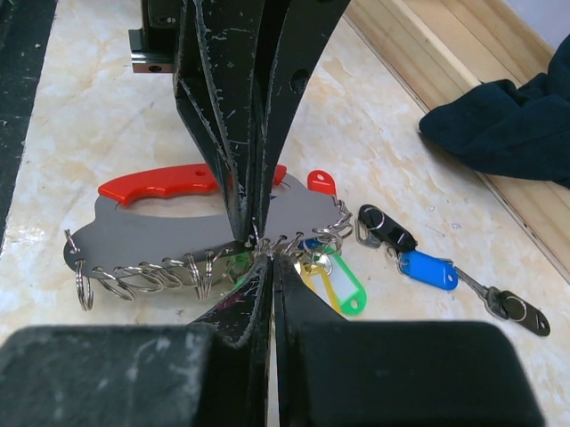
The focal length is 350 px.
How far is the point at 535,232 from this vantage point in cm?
31.3

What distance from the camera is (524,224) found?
319mm

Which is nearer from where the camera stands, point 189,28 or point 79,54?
point 189,28

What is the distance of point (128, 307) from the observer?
0.585 ft

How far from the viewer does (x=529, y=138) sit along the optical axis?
0.900 ft

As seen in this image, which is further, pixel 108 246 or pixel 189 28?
pixel 108 246

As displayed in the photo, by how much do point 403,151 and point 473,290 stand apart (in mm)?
133

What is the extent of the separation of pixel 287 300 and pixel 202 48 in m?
0.083

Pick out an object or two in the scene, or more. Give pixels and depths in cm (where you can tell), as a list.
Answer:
- red grip (161, 181): 20.6 cm
- keyring (152, 235)
- blue key (427, 269): 25.1 cm

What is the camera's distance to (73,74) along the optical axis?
0.240 m

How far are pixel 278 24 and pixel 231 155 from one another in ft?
0.168

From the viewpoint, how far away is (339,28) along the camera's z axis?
391 millimetres

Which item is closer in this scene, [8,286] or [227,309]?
[227,309]

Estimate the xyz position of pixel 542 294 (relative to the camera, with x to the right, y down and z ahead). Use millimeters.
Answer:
(214, 65, 286)

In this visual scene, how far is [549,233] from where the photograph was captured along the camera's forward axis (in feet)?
0.999

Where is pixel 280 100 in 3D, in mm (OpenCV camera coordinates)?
(-2, -44, 134)

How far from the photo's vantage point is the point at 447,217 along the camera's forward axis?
294mm

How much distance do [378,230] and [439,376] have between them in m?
0.226
